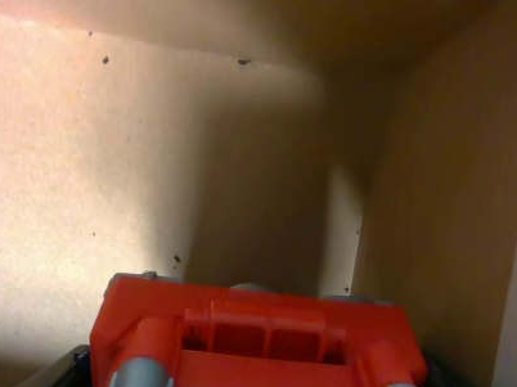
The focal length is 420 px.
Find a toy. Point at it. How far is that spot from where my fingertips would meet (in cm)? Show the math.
Where the fingertips would meet: at (245, 382), depth ≈ 9.5 cm
Toy: at (257, 360), depth ≈ 7.6 cm
Ahead = object depth - fingertip depth = 7.6 - 9.5 = -1.9 cm
Right of the fingertips ≈ 0.2 cm
Down from the fingertips ≈ -1.1 cm
Distance = √(ahead² + right² + down²) = √((-1.9)² + 0.2² + (-1.1)²) = 2.2 cm
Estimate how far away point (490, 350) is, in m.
0.082
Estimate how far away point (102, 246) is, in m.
0.165
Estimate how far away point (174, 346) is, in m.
0.074
